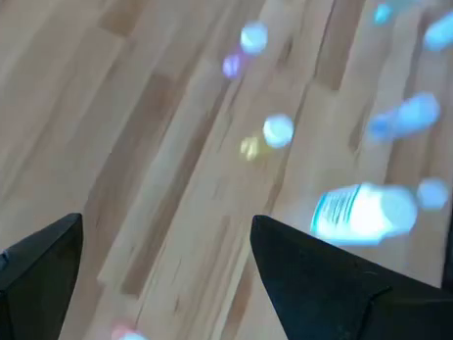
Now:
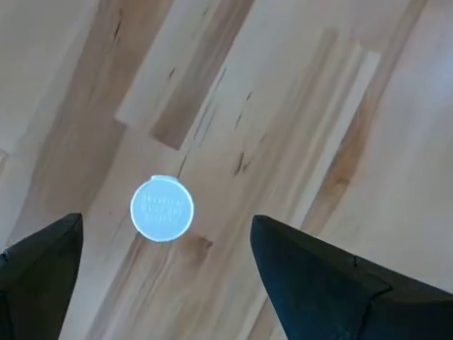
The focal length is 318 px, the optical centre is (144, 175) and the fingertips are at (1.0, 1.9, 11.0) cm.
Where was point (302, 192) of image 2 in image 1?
[218, 319]
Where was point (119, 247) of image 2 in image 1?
out of view
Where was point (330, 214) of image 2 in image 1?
[236, 331]
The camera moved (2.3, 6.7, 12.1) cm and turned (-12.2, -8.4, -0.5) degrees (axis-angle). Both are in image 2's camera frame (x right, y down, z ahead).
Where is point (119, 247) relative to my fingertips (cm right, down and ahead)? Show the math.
Same point in image 1: out of view, so can't triangulate
Estimated depth ≈ 19.2 cm
Right of the camera = (x - centre x) × depth / focal length = (119 - 144) × 19.2 / 318 = -1.5 cm
Down from the camera = (y - centre y) × depth / focal length = (247 - 175) × 19.2 / 318 = 4.3 cm
From the fingertips = (right, down, depth) - fingertips = (-1.5, 4.3, 19.2) - (1.0, 1.9, 11.0) = (-2.5, 2.4, 8.2) cm
Between the fingers? no
